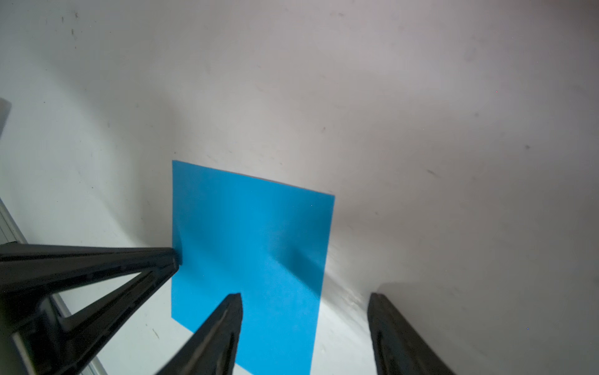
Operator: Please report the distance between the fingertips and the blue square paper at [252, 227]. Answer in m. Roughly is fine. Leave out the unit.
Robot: 0.05
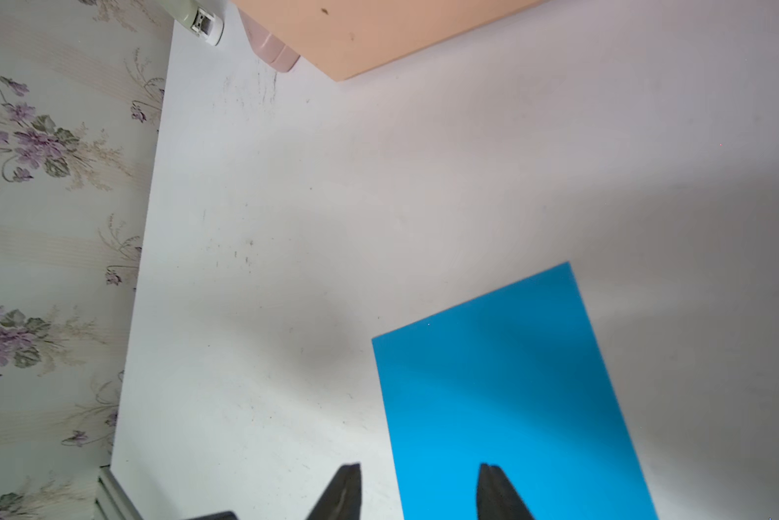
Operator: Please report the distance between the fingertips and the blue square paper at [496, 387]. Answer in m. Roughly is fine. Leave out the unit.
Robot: 0.07
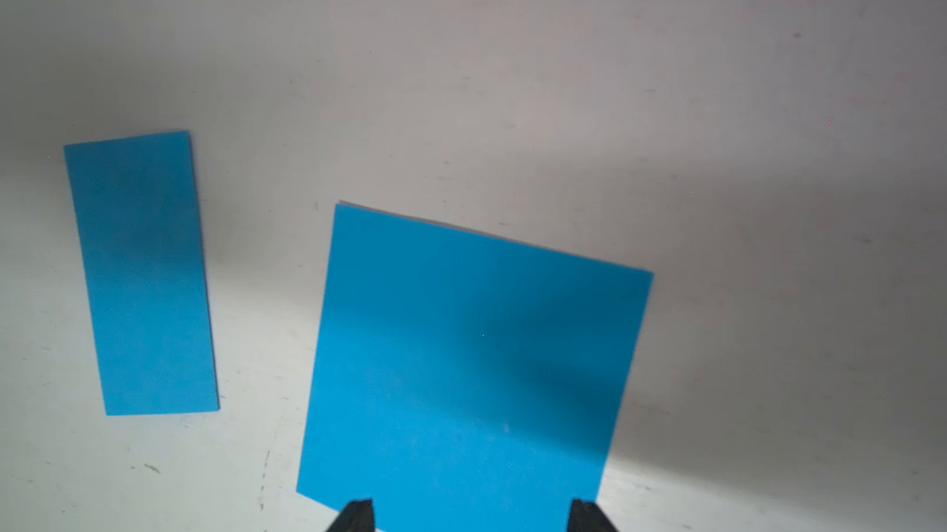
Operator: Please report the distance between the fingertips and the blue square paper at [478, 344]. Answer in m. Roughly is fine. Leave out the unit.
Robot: 0.06
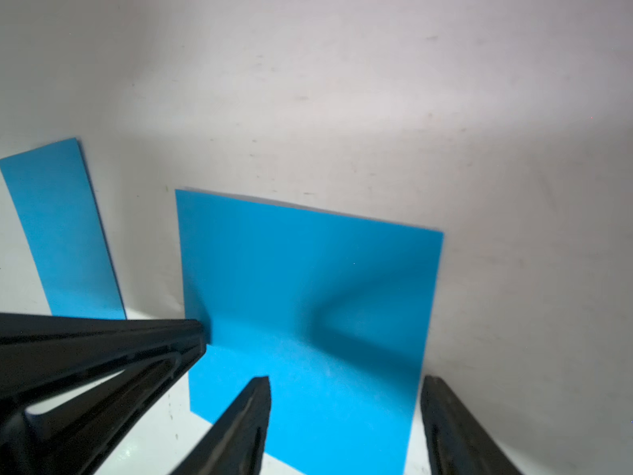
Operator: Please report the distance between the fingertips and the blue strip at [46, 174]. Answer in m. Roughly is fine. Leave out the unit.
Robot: 0.21
